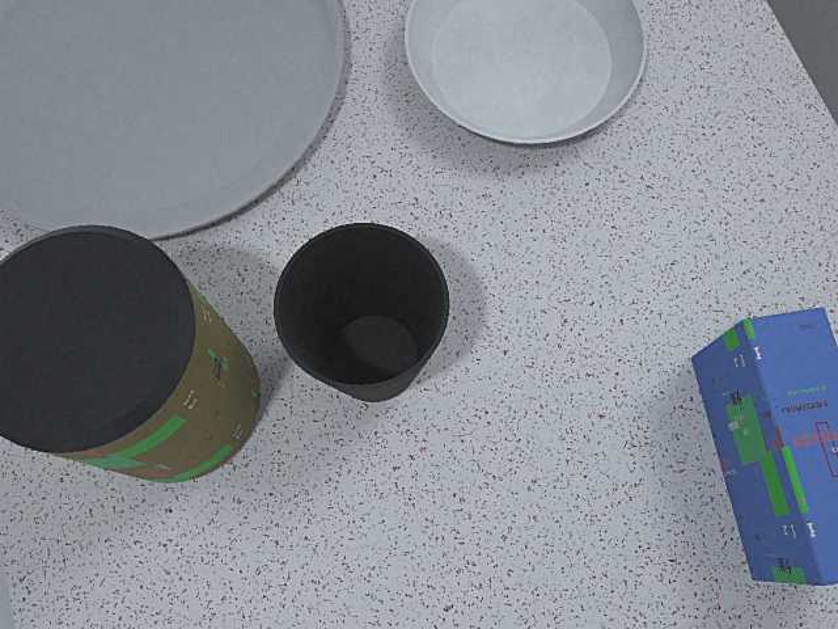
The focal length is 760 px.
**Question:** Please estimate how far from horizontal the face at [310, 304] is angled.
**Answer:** 82°.

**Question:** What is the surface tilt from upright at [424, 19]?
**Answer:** 35°.

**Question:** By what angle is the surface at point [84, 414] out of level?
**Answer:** 0°.

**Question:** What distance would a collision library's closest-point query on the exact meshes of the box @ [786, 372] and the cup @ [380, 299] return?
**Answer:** 11 cm.

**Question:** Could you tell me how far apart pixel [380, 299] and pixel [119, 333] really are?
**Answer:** 12 cm.

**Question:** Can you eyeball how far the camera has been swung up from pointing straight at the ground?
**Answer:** 17°.

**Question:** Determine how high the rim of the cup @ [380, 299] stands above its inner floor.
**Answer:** 8 cm.

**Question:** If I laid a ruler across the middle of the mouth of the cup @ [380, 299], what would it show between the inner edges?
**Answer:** 6 cm.

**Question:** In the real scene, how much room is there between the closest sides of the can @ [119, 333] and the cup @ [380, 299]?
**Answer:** 2 cm.

